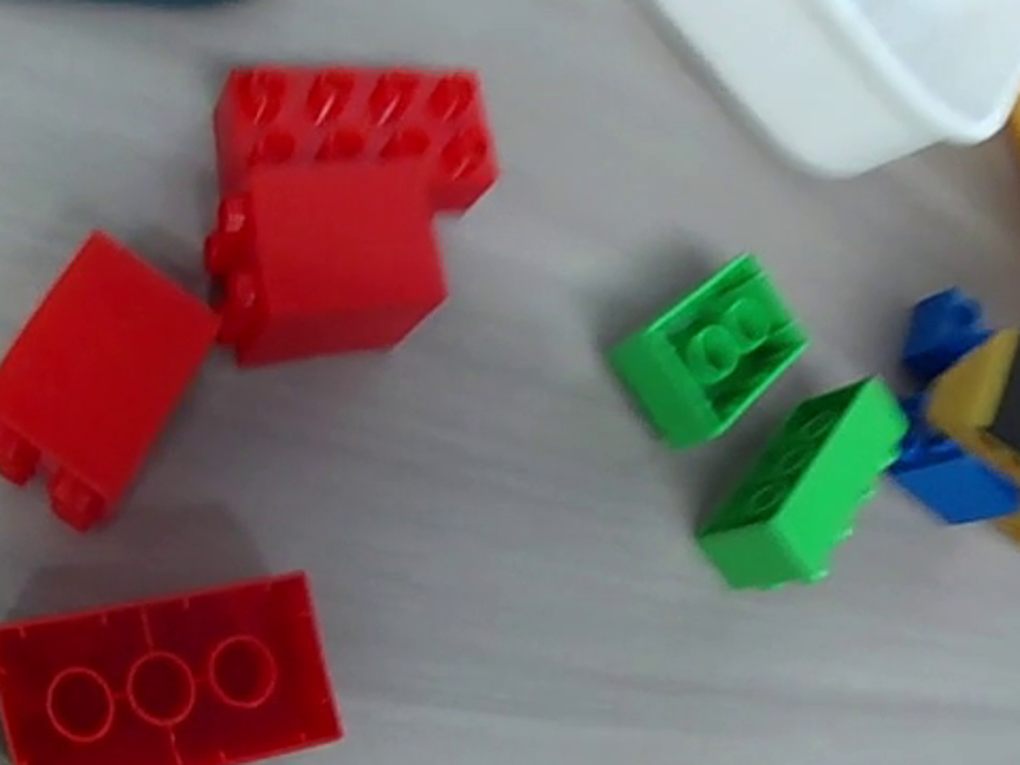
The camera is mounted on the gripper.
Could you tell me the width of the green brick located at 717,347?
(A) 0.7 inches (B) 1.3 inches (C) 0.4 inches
(B) 1.3 inches
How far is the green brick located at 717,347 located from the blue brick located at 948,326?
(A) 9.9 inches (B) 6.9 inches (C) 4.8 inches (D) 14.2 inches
(C) 4.8 inches
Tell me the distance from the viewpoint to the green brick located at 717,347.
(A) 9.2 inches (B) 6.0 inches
(A) 9.2 inches
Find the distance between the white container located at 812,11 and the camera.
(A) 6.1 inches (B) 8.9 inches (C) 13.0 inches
(B) 8.9 inches
